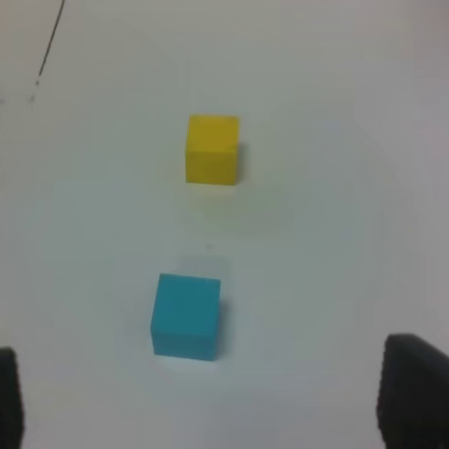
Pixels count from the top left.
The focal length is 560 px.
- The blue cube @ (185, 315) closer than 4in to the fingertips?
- no
